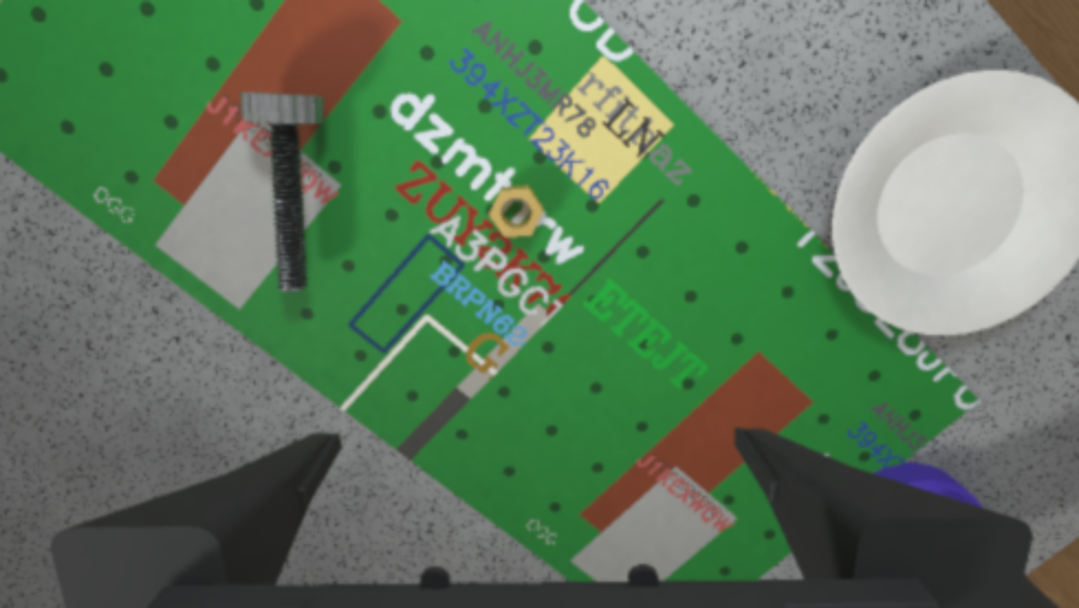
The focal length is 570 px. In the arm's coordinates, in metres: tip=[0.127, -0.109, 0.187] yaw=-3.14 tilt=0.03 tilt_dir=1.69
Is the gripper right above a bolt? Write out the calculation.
Bolt: pixel (287, 175)
Going straight down, the gripper lands at: (533, 258)
Offset right in the image ≈ -0.126 m
Offset up in the image ≈ 0.052 m
Image right, in the arm's axes = (cos(yaw), sin(yaw)) = (cos(-3.14), sin(-3.14)) = (-1.000, -0.002)
Image up, in the arm's axes = (-sin(yaw), cos(yaw)) = (0.002, -1.000)
Move = offset right × image right + offset up × image up = -0.126 × (-1.000, -0.002) + 0.052 × (0.002, -1.000) = (0.126, -0.052) m
New position = tip + move = (0.127, -0.109) + (0.126, -0.052) = (0.253, -0.161) m
Length of the move = √(0.126² + (-0.052)²) = 0.136 m
Lined up (within 0.02 m)? 0.136 ≥ 0.02, so no
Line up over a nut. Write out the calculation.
Nut: pixel (527, 223)
Going straight down, the gripper lands at: (533, 258)
Offset right in the image ≈ -0.003 m
Offset up in the image ≈ 0.024 m
Image right, in the arm's axes = (cos(yaw), sin(yaw)) = (cos(-3.14), sin(-3.14)) = (-1.000, -0.002)
Image up, in the arm's axes = (-sin(yaw), cos(yaw)) = (0.002, -1.000)
Move = offset right × image right + offset up × image up = -0.003 × (-1.000, -0.002) + 0.024 × (0.002, -1.000) = (0.003, -0.024) m
New position = tip + move = (0.127, -0.109) + (0.003, -0.024) = (0.130, -0.133) m
Length of the move = √(0.003² + (-0.024)²) = 0.024 m
Lined up to begin with (within 0.02 m)? 0.024 ≥ 0.02, so no
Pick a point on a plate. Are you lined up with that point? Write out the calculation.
Plate: pixel (969, 203)
Going straight down, the gripper lands at: (533, 258)
Offset right in the image ≈ 0.244 m
Offset up in the image ≈ 0.031 m
Image right, in the arm's axes = (cos(yaw), sin(yaw)) = (cos(-3.14), sin(-3.14)) = (-1.000, -0.002)
Image up, in the arm's axes = (-sin(yaw), cos(yaw)) = (0.002, -1.000)
Move = offset right × image right + offset up × image up = 0.244 × (-1.000, -0.002) + 0.031 × (0.002, -1.000) = (-0.244, -0.031) m
New position = tip + move = (0.127, -0.109) + (-0.244, -0.031) = (-0.117, -0.140) m
Length of the move = √((-0.244)² + (-0.031)²) = 0.246 m
Lined up (within 0.02 m)? 0.246 ≥ 0.02, so no
